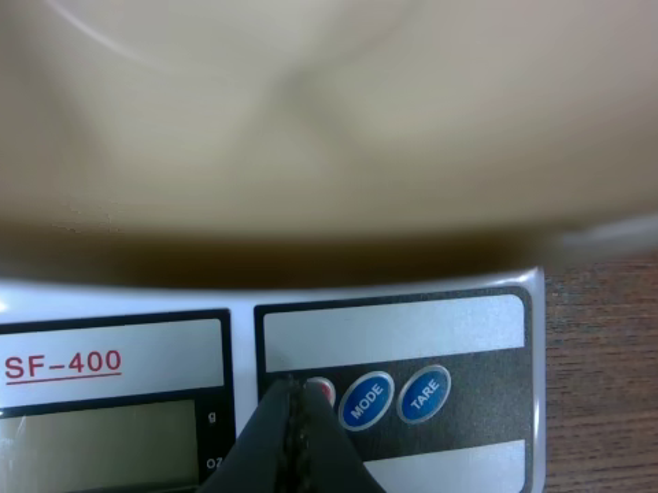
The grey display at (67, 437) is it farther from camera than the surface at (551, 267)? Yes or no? No.
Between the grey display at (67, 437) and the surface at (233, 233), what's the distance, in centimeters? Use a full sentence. The vector from the grey display at (67, 437) to the surface at (233, 233) has a length of 5 cm.
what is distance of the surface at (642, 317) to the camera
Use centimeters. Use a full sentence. The surface at (642, 317) sits 15 cm from the camera.
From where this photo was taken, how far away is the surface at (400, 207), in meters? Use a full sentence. Relative to the camera, the surface at (400, 207) sits at a depth of 0.11 m.
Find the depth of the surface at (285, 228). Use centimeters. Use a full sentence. The surface at (285, 228) appears at a camera distance of 10 cm.
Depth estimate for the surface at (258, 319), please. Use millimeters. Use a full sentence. Measured from the camera, the surface at (258, 319) is 96 mm away.
